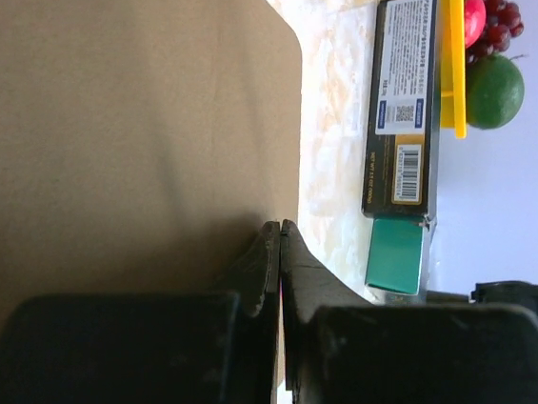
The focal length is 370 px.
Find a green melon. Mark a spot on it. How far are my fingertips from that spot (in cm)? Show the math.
Where the fingertips would meet: pixel (280, 230), depth ≈ 14.9 cm
Green melon: pixel (494, 79), depth ≈ 39.0 cm
Forward = object depth - fingertip depth = 39.0 - 14.9 = 24.1 cm
Right of the fingertips ≈ 22.9 cm
Down from the fingertips ≈ -12.8 cm
Straight-line distance = √(forward² + right² + down²) = √(24.1² + 22.9² + (-12.8)²) = 35.6 cm
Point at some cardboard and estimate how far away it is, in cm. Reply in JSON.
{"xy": [134, 77], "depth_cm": 9.8}
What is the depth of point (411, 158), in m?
0.28
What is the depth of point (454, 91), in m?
0.40
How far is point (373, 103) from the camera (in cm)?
30.0
